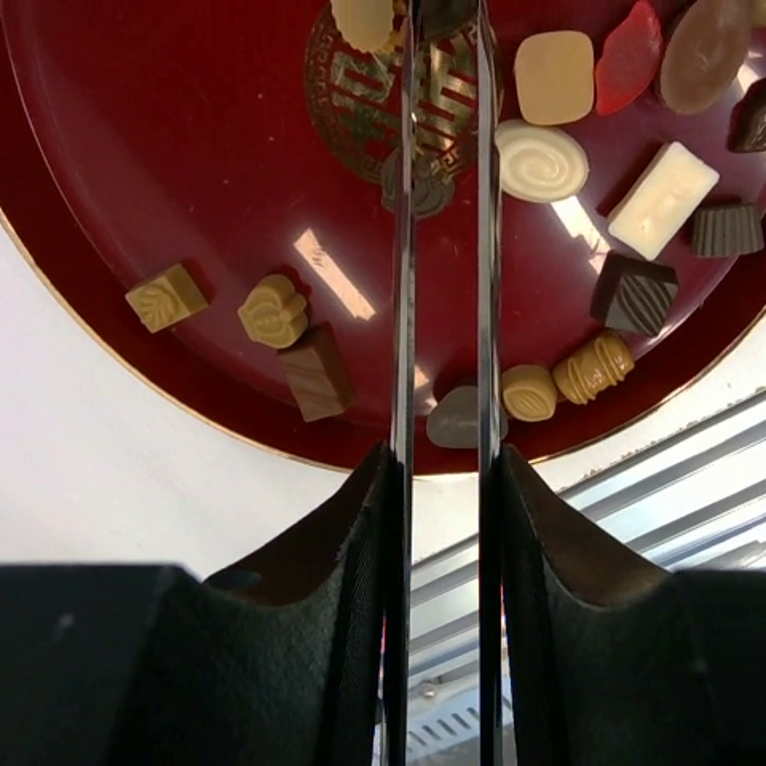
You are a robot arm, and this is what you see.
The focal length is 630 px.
(1) Compared with 4 centimetres, is the cream-white bar @ (674, 184) wider?
a. No b. Yes
Solution: a
(2) In image coordinates, is the plate @ (213, 136) located right or left of the cream-white bar @ (674, 184)?
a. left b. right
Solution: a
